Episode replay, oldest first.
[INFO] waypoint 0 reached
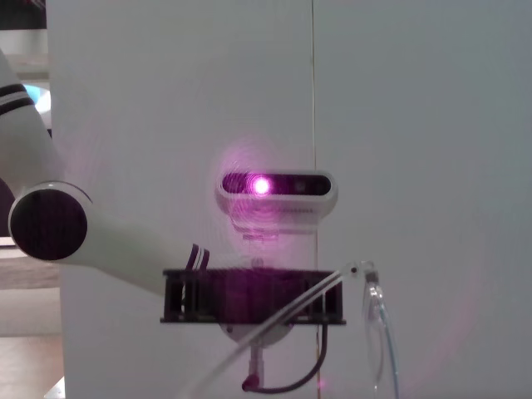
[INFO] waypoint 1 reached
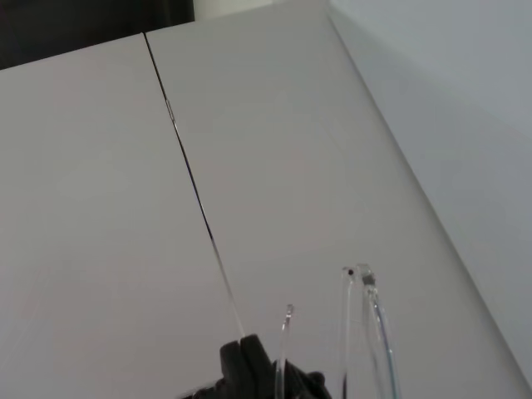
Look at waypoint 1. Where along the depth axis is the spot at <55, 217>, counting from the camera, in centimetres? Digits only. 81.8
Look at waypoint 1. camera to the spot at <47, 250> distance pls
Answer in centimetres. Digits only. 79.7
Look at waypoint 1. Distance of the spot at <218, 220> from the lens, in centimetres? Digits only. 83.0
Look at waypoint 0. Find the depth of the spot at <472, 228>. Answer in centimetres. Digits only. 77.8
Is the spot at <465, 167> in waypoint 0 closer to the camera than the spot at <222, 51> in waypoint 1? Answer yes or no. Yes.
